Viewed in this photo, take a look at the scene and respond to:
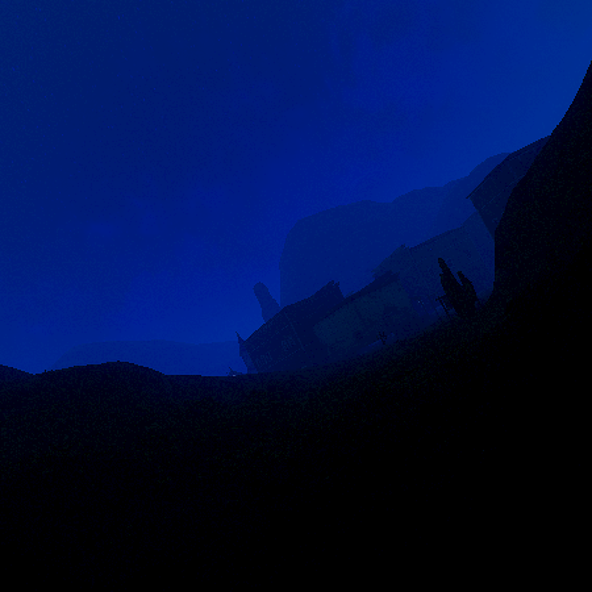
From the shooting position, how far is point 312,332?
210 ft

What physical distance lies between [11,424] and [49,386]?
5441 millimetres

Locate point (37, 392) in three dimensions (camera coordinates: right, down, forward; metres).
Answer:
(-16.32, 6.18, 25.81)

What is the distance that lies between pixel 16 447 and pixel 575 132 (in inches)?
1138

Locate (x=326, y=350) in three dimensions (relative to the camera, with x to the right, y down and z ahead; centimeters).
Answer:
(460, 828, 6156)

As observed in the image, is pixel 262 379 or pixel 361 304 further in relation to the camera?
pixel 361 304

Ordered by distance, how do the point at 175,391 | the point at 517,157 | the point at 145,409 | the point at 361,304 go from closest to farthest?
the point at 145,409 < the point at 175,391 < the point at 517,157 < the point at 361,304

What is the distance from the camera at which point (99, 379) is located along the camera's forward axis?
2778cm

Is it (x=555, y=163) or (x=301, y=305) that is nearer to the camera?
(x=555, y=163)

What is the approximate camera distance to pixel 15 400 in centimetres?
2503

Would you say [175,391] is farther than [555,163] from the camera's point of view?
Yes

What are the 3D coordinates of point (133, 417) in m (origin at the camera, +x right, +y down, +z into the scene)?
(-9.14, 6.91, 22.93)

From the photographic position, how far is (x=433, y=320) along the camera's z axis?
178ft

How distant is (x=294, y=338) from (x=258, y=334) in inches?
370

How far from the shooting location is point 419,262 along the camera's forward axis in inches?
2825

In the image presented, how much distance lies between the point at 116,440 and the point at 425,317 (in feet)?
164

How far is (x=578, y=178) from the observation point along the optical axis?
1697 cm

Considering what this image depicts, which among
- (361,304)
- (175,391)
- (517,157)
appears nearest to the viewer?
(175,391)

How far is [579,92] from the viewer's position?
20.0m

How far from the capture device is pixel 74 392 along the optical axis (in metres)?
25.2

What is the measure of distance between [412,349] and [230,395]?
54.6ft

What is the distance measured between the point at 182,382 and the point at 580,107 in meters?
33.7

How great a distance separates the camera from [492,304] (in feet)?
69.3
